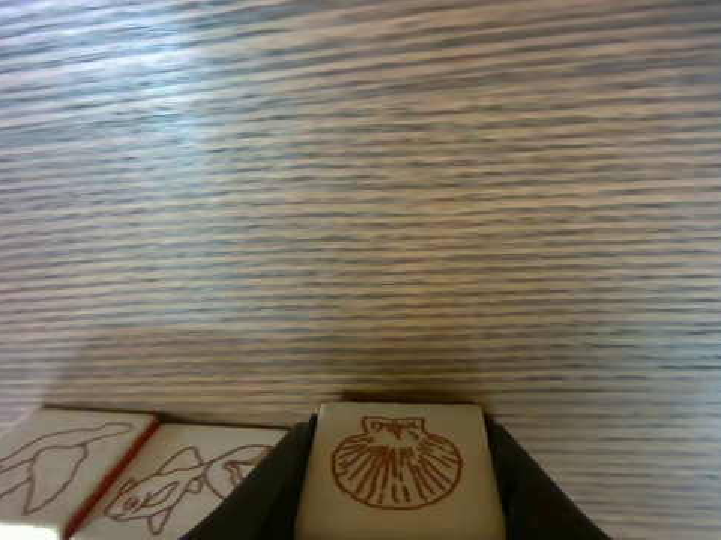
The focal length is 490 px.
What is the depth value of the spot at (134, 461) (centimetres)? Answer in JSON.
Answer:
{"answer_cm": 9.8}
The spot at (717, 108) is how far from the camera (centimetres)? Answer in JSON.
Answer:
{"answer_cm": 6.4}
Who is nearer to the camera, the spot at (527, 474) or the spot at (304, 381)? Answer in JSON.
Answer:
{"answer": "spot at (527, 474)"}
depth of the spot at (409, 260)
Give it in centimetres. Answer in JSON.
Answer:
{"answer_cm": 8.2}
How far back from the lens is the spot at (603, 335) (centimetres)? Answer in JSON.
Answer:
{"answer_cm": 8.1}
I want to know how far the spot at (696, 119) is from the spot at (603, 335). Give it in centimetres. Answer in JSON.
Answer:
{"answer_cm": 3.7}
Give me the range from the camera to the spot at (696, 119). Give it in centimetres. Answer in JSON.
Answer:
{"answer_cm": 6.5}
